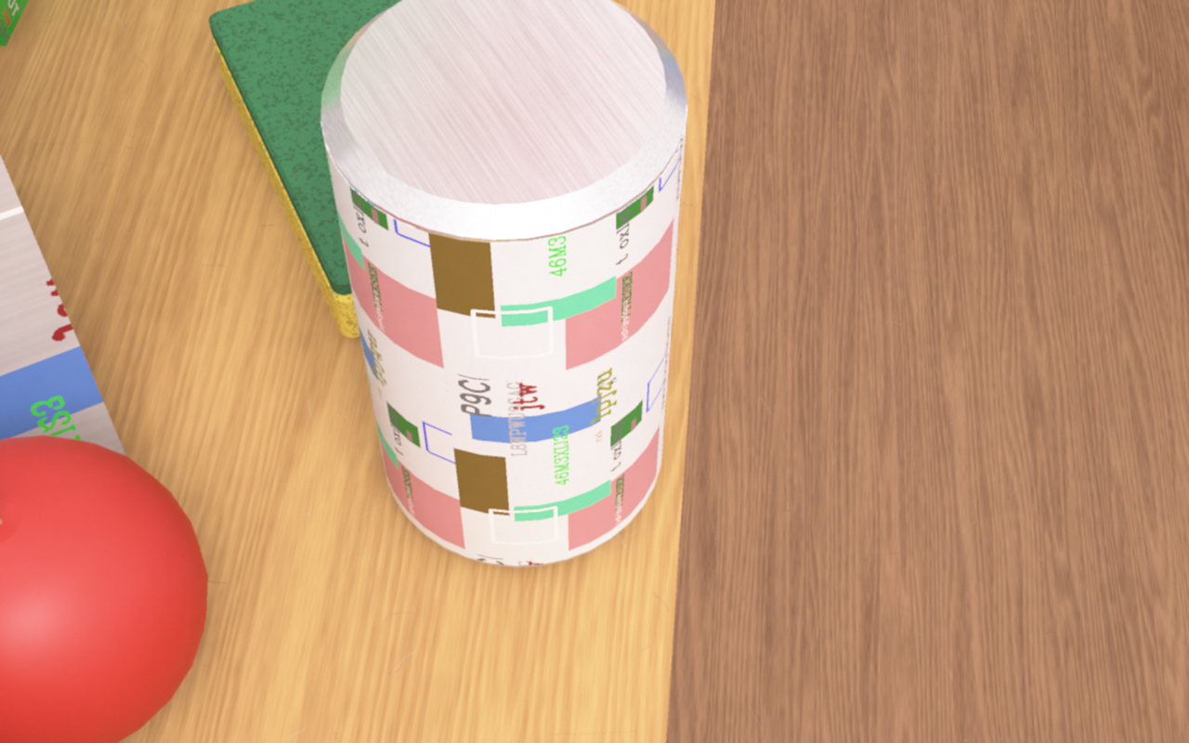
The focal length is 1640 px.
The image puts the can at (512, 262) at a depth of two hundred eighty-one millimetres.
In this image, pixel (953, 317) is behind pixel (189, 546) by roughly one thousand one hundred seventy-one millimetres.
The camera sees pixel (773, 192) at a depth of one thousand five hundred eighty-nine millimetres.
